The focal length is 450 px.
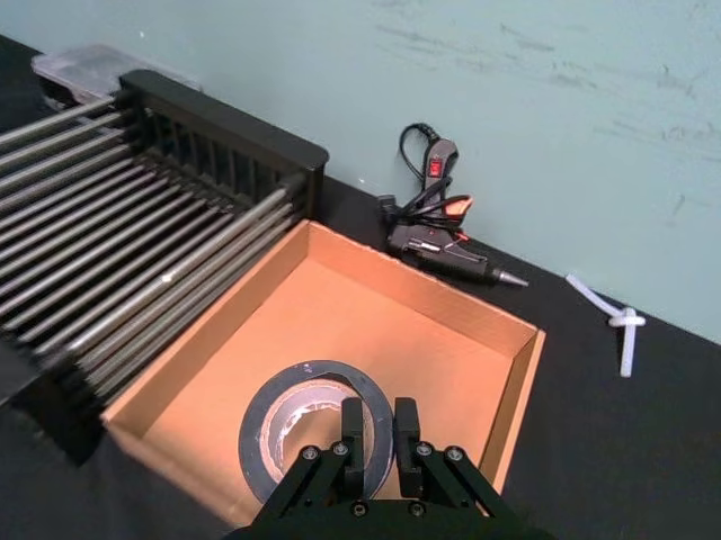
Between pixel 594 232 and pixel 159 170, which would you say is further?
pixel 159 170

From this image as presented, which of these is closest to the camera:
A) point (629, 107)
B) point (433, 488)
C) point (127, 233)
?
point (433, 488)

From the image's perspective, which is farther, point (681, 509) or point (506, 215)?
point (506, 215)

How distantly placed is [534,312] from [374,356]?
148 millimetres

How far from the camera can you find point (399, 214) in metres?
0.37

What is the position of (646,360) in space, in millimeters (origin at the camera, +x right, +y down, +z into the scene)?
(226, 67, 352)

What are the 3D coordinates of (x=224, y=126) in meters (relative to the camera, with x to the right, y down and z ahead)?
(-0.110, -0.120, 0.352)

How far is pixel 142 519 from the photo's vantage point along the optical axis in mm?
236

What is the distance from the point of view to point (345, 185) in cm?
46.9

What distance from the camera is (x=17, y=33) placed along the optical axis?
23.81 inches

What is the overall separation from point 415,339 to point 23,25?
67.3cm

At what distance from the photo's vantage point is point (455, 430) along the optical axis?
29.3 cm

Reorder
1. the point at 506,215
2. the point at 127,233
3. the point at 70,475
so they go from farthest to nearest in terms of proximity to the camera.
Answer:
the point at 506,215 > the point at 127,233 > the point at 70,475

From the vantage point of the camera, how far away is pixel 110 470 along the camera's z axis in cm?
25.0

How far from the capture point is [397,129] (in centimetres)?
39.9

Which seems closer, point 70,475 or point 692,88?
point 70,475

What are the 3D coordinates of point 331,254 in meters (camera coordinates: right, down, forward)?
(-0.026, -0.018, 0.369)

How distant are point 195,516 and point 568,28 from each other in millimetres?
374

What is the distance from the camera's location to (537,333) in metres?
0.31

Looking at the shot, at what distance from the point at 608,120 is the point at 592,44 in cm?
5.3

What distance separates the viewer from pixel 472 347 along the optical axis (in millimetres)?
342

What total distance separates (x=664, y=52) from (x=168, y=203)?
1.279 ft

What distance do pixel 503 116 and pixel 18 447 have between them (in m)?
0.39
